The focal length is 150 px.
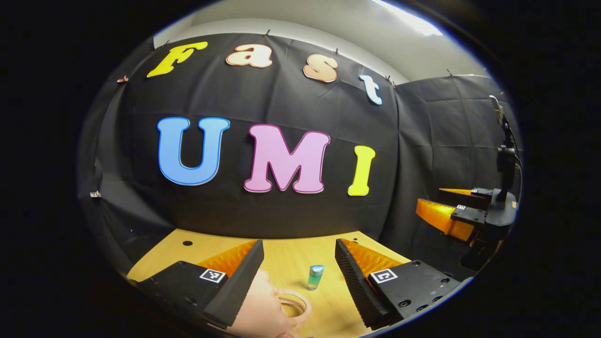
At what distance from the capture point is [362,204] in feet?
2.659

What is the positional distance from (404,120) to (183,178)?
1.362 metres

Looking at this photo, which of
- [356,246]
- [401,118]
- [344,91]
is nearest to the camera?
[356,246]

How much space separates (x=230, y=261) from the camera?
3.40 inches

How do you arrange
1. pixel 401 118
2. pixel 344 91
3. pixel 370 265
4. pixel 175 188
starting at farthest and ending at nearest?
pixel 401 118 → pixel 344 91 → pixel 175 188 → pixel 370 265

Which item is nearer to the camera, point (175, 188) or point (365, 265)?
point (365, 265)

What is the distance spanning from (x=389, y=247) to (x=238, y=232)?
99.4 cm

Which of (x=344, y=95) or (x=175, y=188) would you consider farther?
(x=344, y=95)

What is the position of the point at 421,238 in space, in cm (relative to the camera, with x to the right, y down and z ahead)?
(78.0, 49.7, 68.0)

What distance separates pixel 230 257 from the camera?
0.301 feet

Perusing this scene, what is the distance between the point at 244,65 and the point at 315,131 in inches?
20.73

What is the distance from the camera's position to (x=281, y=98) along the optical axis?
59.1 cm

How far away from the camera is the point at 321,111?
66.2 cm

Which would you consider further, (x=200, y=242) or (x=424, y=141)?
(x=424, y=141)

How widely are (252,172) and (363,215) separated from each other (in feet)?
2.223

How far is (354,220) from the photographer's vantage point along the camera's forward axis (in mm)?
813

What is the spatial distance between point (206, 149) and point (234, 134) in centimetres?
13.8

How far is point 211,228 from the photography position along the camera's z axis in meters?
0.607

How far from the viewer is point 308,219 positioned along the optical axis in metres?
0.725

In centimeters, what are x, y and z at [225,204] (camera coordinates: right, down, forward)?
(-34.6, 16.3, 59.3)

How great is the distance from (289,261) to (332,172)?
501mm

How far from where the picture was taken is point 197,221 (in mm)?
582

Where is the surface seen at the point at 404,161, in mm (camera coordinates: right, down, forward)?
(664, -79, 849)
